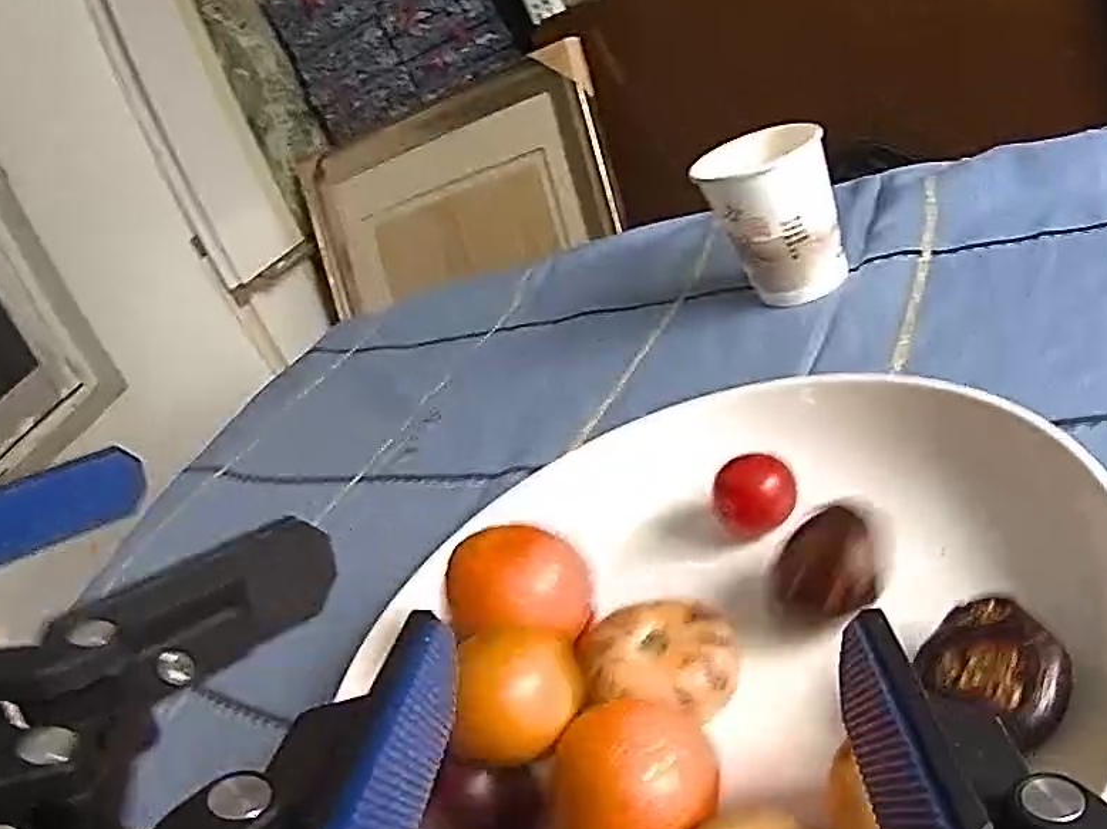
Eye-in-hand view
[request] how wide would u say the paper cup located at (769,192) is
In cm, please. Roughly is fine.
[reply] I'd say 6 centimeters.
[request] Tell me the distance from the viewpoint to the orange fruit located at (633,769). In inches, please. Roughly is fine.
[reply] 8 inches, roughly.
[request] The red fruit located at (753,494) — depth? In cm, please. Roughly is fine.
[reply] Somewhere near 30 centimeters.
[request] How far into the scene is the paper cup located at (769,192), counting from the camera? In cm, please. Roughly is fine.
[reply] Roughly 43 centimeters from the viewpoint.
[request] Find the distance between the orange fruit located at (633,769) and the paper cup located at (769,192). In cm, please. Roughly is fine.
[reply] Roughly 31 centimeters.
